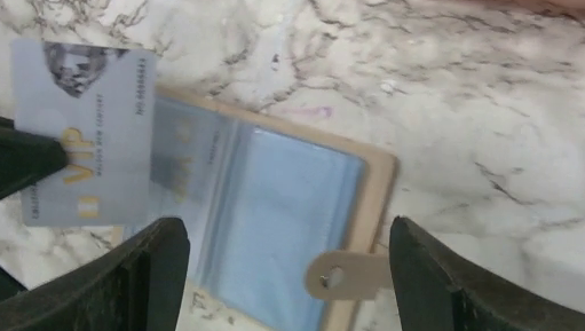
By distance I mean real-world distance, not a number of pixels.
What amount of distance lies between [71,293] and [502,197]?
168mm

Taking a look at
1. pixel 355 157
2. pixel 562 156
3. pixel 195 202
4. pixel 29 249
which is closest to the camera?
pixel 562 156

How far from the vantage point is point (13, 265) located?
365mm

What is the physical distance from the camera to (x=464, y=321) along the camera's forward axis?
8.0 centimetres

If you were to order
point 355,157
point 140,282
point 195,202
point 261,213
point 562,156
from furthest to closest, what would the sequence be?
point 195,202 → point 261,213 → point 355,157 → point 562,156 → point 140,282

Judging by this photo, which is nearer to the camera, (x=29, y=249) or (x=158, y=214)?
(x=158, y=214)

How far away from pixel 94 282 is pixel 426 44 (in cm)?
17.0

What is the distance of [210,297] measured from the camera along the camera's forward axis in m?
0.276

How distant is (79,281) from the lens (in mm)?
95

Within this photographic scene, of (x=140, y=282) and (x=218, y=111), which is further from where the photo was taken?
(x=218, y=111)

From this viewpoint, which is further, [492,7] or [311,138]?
[311,138]

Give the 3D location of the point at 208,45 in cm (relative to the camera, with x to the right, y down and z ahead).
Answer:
(-4.5, -6.5, 27.0)

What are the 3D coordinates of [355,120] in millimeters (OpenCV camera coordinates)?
(29, -21, 230)

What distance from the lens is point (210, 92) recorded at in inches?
10.68

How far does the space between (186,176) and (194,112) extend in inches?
1.38

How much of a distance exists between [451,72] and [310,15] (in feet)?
0.244

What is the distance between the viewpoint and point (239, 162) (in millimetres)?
254

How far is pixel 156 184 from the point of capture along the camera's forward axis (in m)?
0.282

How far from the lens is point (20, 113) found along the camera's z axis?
200 mm

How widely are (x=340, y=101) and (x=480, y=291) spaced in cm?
15.8

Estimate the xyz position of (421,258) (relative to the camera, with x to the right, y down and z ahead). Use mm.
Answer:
(29, 20, 109)

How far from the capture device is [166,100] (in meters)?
0.275

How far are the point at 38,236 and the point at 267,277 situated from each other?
0.633ft
